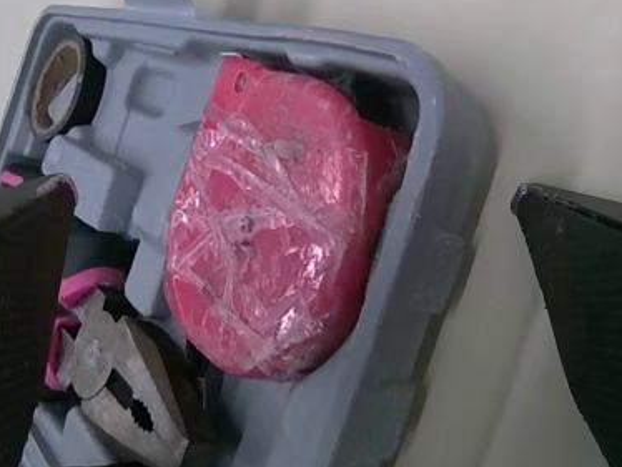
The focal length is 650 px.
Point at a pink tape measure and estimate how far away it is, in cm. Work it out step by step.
Location: (266, 206)
Opposite edges: (229, 374), (321, 81)
Size in pixels = √((321 − 229)² + (374 − 81)²) = 307 px
True size ≈ 5.8 cm
Depth = focal length × true size ÷ size in pixels = 650 × 5.8 ÷ 307 = 12.3 cm
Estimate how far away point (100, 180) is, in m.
0.195
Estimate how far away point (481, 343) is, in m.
0.109
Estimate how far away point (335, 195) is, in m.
0.110
